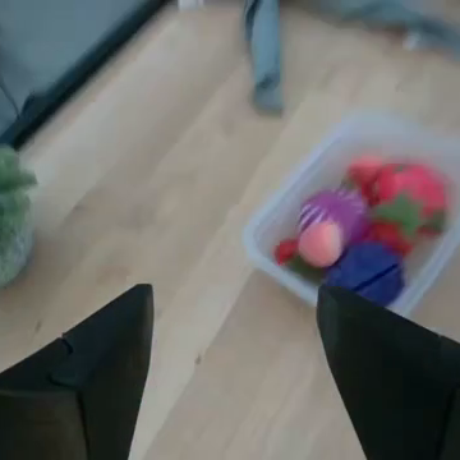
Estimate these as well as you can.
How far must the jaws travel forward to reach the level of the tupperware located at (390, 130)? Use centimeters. 24.9 centimeters.
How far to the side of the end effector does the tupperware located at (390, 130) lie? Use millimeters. Right: 143 millimeters.
